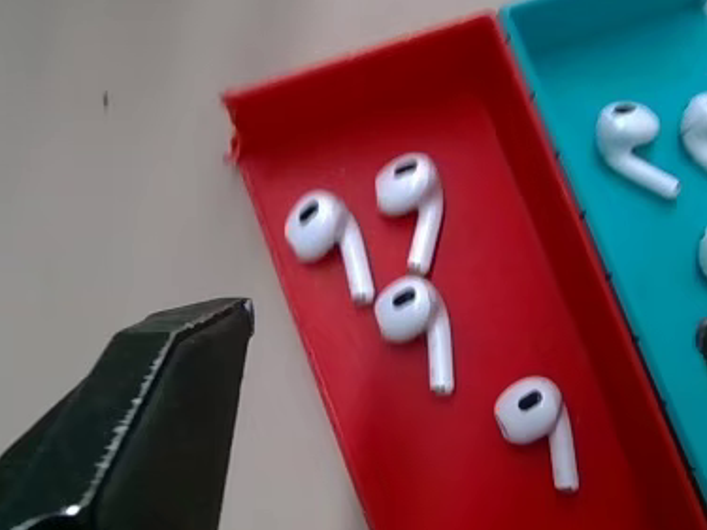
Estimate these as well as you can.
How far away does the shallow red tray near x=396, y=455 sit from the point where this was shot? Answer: The depth is 19.1cm.
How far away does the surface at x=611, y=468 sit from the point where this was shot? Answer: The depth is 18.7cm.
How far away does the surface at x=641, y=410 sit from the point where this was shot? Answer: The depth is 17.4cm.
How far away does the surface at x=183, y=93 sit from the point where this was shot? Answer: The depth is 21.5cm.
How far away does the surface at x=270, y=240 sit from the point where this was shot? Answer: The depth is 20.4cm.
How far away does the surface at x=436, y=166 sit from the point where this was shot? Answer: The depth is 20.5cm.
